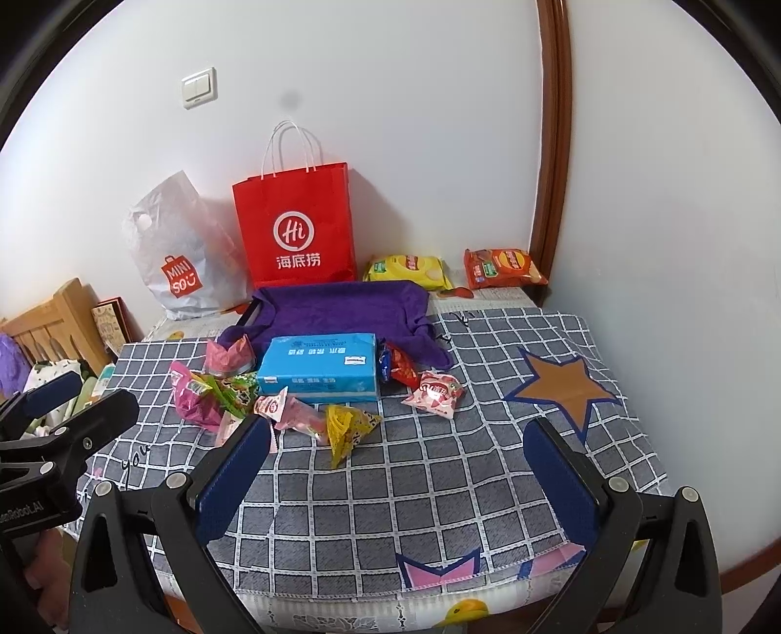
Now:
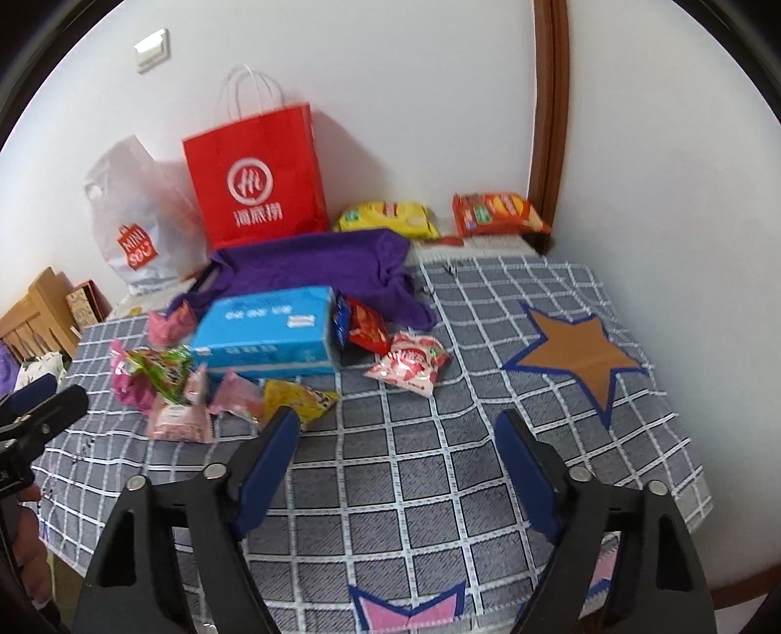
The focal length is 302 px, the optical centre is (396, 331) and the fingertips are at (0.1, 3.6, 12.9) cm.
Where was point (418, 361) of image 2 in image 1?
[442, 393]
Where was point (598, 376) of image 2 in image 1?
[577, 405]
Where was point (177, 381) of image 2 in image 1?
[247, 402]
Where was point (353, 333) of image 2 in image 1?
[393, 371]
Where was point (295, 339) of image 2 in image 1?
[350, 374]
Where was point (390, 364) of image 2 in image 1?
[421, 395]
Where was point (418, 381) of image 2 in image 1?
[442, 407]
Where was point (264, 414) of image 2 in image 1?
[326, 430]
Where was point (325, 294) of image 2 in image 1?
[371, 339]
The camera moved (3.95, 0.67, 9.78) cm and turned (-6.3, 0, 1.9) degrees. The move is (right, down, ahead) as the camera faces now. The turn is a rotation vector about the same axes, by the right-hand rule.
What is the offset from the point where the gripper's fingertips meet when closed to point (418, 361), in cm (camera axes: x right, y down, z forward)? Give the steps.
In image 1: (442, 393)
Lens distortion: small
Without the rotation = (442, 393) rotated by (6.3, 0, -1.9) degrees = (443, 358)
Parallax in x = 443 - 418 = 25 px
Pixels from centre = 443 - 396 = 47 px
Depth = (focal length × move right - pixels from centre × move ahead) / parallax = (302 × 3.95 - 47 × 9.78) / 25 = (1192.9 - 459.66) / 25 = 733.24 / 25 = 29.3 cm
Right of the camera = (x - centre x) × depth / focal length = (418 - 396) × 29.3 / 302 = 2.1 cm
Down from the camera = (y - centre y) × depth / focal length = (361 - 331) × 29.3 / 302 = 2.9 cm
Offset = (right, down, depth) - fingertips = (2.1, 2.9, 29.3) - (0.1, 3.6, 12.9) = (2.0, -0.7, 16.4) cm
Between the fingers? no
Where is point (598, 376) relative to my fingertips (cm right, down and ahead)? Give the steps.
In image 1: (577, 405)
Lens distortion: too large to triangulate
Depth by eye ≈ 26.4 cm
Right of the camera ≈ 21.4 cm
Down from the camera ≈ 4.7 cm
Offset = (right, down, depth) - fingertips = (21.4, 4.7, 26.4) - (0.1, 3.6, 12.9) = (21.3, 1.1, 13.5) cm
Between the fingers? no
